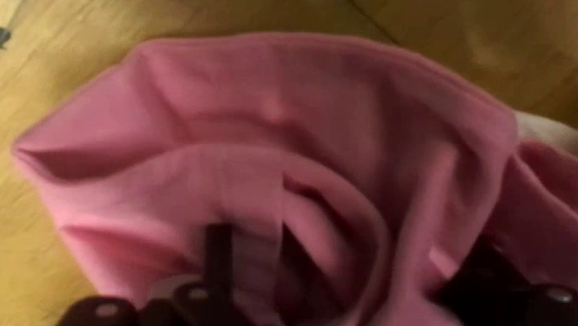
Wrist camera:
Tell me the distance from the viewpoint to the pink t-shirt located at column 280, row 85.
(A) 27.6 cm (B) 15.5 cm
B
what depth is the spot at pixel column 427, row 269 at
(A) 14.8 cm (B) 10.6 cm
A
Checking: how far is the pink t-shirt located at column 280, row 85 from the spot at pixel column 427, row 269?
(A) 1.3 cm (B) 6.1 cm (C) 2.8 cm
B
